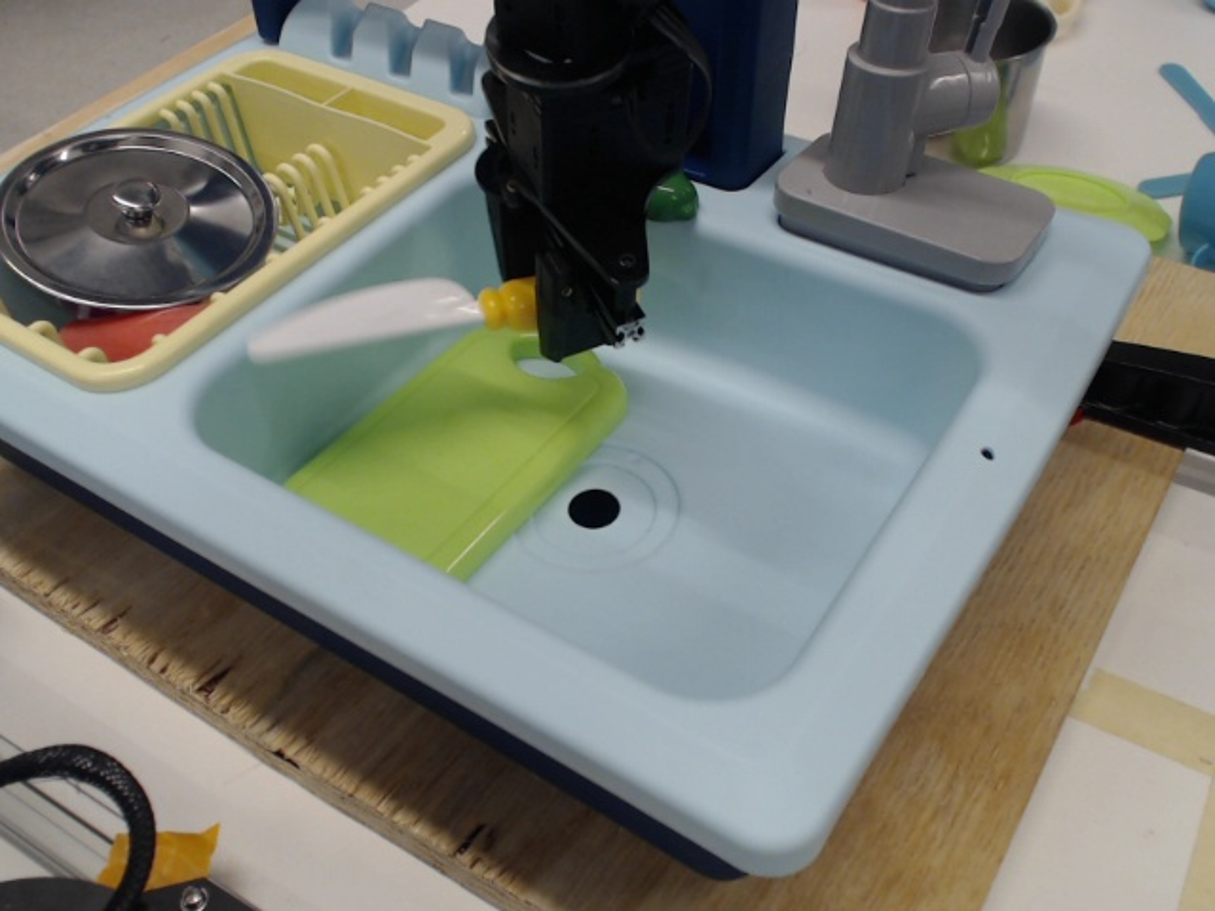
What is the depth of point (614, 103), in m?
0.314
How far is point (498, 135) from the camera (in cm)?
36.8
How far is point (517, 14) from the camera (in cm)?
29.4
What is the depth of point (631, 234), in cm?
32.8
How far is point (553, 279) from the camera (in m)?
0.341
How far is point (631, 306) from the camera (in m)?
0.333
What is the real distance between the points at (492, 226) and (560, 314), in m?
0.055
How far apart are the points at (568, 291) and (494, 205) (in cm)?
5.2
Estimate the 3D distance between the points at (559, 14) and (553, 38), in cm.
0.8
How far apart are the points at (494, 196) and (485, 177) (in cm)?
0.7
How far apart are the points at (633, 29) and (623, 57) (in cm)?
1.1
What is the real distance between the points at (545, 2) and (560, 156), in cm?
4.6
